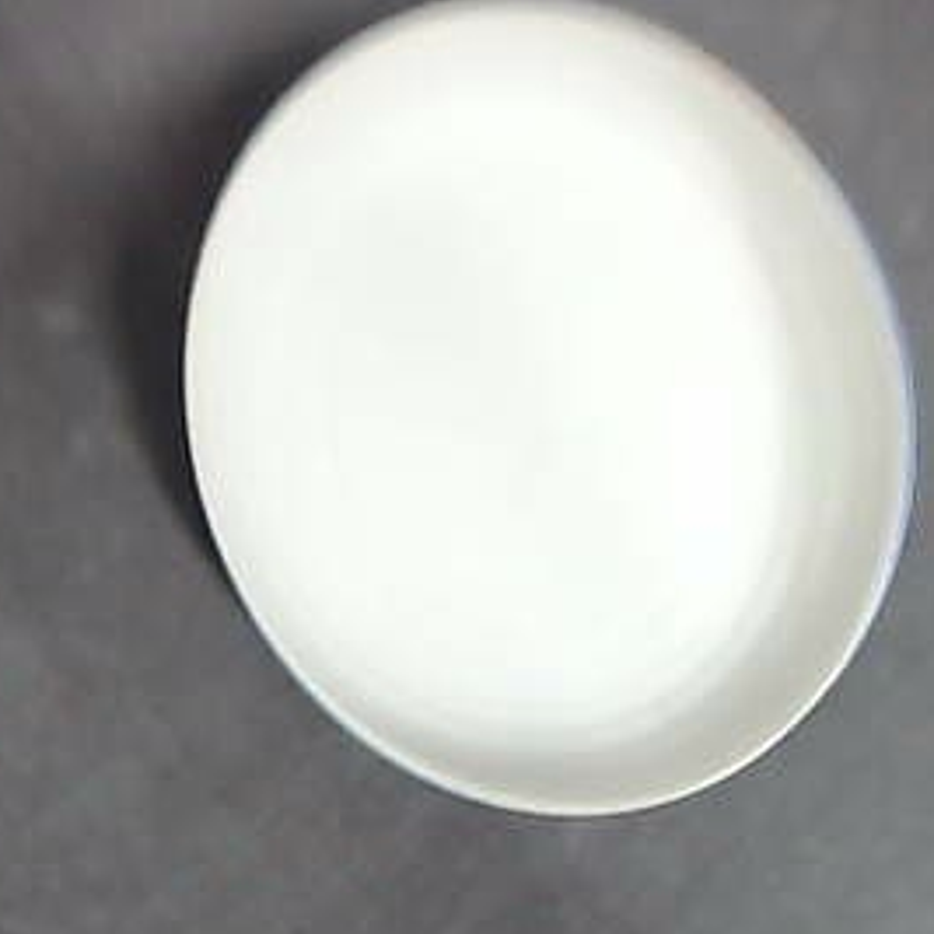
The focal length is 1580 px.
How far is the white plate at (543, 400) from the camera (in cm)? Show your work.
Actual size ≈ 20.4 cm
Edges: (262, 124), (828, 690)
Size in the image = √((828 − 262)² + (690 − 124)²) = 800 px
Depth = focal length × actual size / size in the image = 1580 × 20.4 / 800 = 40.3 cm
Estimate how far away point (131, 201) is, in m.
0.406
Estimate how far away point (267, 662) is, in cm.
40.6
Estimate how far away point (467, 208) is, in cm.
42.2
